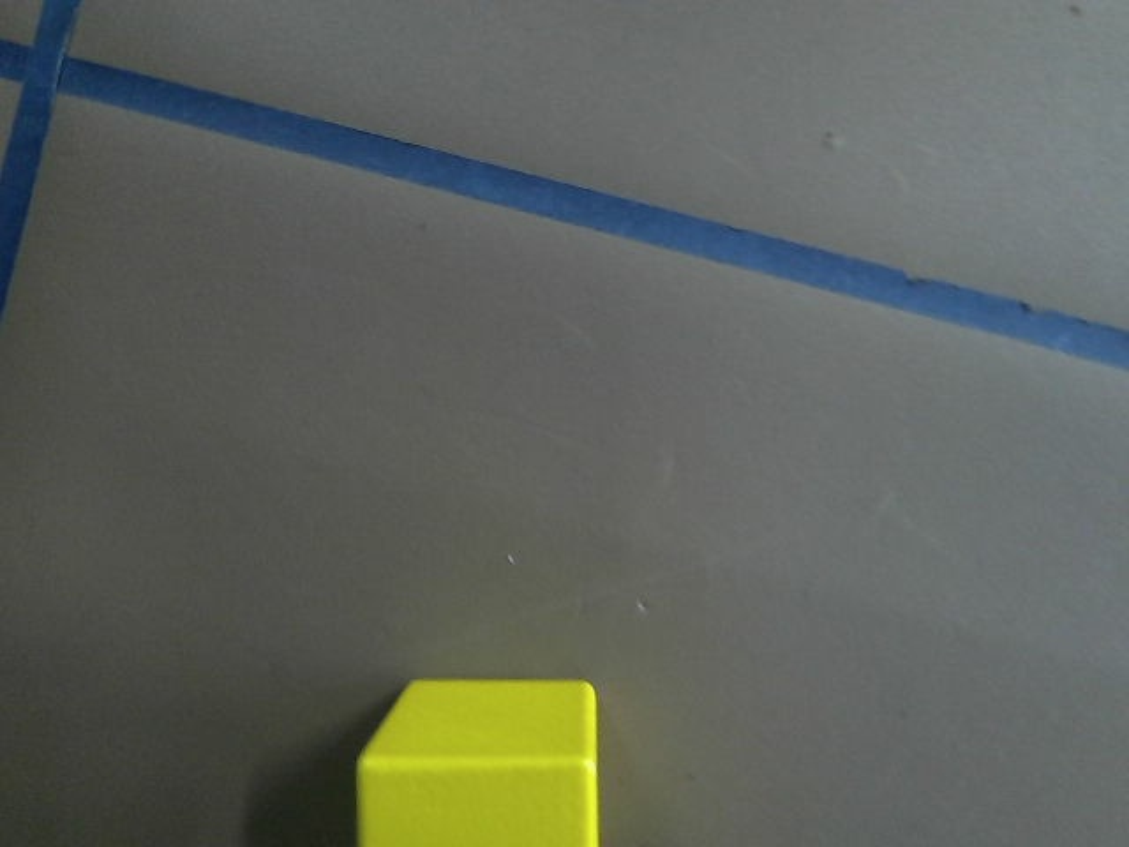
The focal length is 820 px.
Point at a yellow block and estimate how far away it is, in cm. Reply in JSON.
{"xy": [477, 763], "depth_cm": 16.8}
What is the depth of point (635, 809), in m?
0.216
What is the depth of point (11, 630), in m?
0.219
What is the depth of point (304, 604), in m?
0.217
